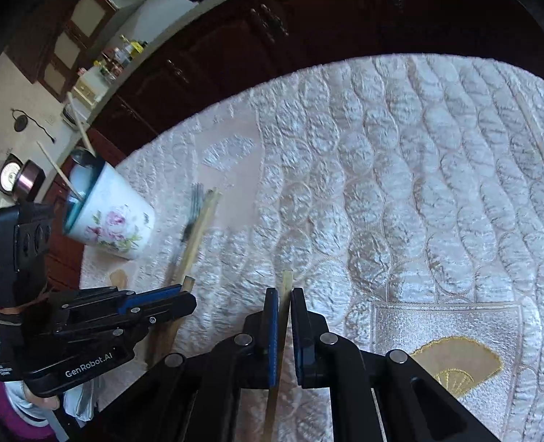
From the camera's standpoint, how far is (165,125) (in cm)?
99.5

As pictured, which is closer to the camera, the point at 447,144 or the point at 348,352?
the point at 348,352

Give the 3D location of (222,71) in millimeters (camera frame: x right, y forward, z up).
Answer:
(-196, 720, 589)

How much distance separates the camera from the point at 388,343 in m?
0.101

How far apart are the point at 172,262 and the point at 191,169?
0.123 m

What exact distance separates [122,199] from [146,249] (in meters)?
0.077

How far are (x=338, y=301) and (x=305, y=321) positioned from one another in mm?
52

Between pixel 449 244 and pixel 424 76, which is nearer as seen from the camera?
pixel 449 244

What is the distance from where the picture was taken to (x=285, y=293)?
0.121 meters

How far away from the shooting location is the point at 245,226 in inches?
7.89

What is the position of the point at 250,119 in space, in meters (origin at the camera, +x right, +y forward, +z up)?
(-0.024, 0.230, 0.113)

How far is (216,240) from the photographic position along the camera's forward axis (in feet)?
0.688

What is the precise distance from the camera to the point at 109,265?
311mm

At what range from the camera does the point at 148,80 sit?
0.747 meters

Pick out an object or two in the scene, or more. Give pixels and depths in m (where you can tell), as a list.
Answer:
- dark wooden cabinet (241, 36)
- floral white cup (112, 217): 0.229 m

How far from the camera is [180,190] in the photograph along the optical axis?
0.282m

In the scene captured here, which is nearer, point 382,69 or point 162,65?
point 382,69

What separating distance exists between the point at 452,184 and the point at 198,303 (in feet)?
0.759
